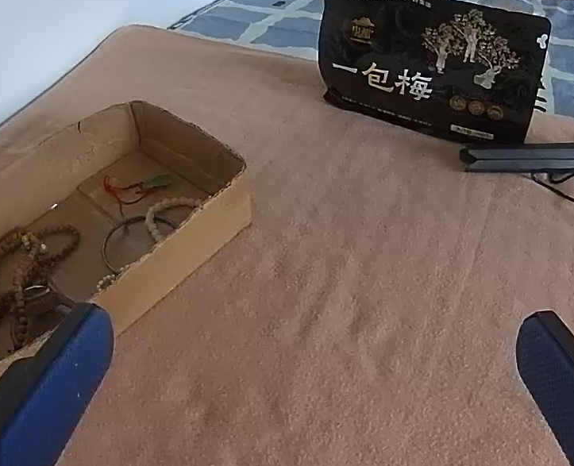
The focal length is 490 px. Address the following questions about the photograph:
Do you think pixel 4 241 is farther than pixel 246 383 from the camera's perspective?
Yes

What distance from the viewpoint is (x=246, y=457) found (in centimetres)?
27.9

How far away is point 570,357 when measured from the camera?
0.277ft

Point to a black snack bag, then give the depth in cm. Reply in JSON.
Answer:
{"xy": [433, 74], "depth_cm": 45.5}

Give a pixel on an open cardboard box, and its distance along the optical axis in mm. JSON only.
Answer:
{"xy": [192, 217], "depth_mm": 335}

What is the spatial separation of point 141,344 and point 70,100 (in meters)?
0.369

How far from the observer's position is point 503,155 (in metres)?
0.441

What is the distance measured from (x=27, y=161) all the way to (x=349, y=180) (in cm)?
29.7

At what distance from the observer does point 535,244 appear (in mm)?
390

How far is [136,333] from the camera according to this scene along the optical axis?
34.1 centimetres

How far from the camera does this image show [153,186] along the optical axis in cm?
43.4

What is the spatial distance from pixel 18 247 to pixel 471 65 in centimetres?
45.5

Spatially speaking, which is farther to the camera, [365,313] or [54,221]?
[54,221]

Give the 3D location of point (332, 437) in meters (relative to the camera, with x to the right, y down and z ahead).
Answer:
(0.027, 0.129, 0.286)

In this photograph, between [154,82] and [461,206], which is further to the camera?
[154,82]

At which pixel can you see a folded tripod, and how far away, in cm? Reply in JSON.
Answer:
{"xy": [545, 157], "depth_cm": 43.9}

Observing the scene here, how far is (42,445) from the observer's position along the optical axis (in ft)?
0.256

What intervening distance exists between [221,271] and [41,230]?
0.170m

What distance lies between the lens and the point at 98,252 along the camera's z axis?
1.266ft

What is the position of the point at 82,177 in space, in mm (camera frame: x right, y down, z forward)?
(-197, -49, 440)
